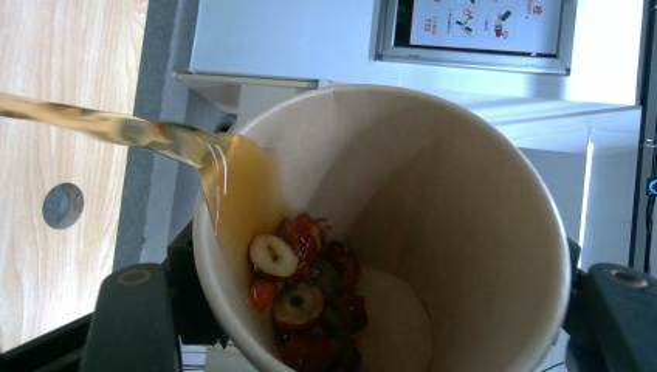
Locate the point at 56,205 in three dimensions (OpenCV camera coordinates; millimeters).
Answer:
(-280, 20, 345)

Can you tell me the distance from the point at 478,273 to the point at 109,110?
44.6 cm

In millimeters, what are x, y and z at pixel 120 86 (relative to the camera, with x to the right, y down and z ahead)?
(-256, -123, 412)

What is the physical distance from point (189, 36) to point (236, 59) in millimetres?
243

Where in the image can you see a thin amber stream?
[116, 132]

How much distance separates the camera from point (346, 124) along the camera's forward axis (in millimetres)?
102

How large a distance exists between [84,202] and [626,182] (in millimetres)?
1971

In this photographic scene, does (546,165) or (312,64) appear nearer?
(312,64)

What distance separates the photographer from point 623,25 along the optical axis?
1.33 metres

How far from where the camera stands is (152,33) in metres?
1.34

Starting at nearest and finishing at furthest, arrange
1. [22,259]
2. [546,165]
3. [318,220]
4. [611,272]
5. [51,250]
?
1. [611,272]
2. [318,220]
3. [22,259]
4. [51,250]
5. [546,165]

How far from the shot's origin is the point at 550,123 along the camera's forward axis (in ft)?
5.32

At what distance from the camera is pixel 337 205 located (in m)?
0.13

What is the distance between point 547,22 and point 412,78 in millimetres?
582

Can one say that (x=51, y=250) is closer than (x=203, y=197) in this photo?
No

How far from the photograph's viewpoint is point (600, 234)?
168.9cm

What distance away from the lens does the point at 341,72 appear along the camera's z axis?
144.1cm

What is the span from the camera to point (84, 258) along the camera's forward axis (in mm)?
388
